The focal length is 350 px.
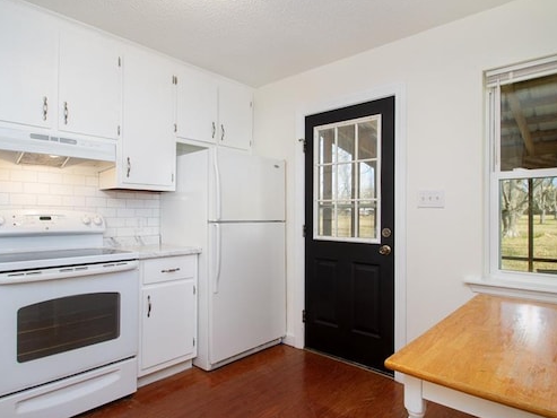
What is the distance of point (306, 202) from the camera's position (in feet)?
10.2

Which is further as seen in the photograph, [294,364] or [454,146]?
[294,364]

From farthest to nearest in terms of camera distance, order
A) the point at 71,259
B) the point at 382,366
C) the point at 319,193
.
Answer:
the point at 319,193
the point at 382,366
the point at 71,259

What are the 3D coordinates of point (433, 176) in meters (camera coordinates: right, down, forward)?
(1.06, -0.22, 2.39)

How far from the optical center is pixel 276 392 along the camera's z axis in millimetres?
2315

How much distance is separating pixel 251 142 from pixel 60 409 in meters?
2.53

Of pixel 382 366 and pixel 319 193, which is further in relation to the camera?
pixel 319 193

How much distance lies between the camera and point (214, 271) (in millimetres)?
2657

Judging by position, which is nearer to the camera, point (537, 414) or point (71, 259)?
point (537, 414)

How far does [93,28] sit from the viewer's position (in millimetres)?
2440

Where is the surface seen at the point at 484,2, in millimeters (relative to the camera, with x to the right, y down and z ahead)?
(1241, -1243, 2127)

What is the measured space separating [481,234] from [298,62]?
194 cm

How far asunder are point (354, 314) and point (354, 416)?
2.75 feet

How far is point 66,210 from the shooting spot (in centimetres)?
255

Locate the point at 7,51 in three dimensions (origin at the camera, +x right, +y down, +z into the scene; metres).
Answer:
(-1.58, -0.92, 2.09)

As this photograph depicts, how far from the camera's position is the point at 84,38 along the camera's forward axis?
93.9 inches

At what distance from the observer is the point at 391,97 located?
103 inches

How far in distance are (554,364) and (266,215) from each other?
89.7 inches

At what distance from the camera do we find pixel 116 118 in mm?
2539

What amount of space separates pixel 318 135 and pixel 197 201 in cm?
118

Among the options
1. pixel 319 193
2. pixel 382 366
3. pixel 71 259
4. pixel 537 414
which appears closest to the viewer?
pixel 537 414

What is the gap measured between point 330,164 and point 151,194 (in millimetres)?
1573

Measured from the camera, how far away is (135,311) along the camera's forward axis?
2.31 metres
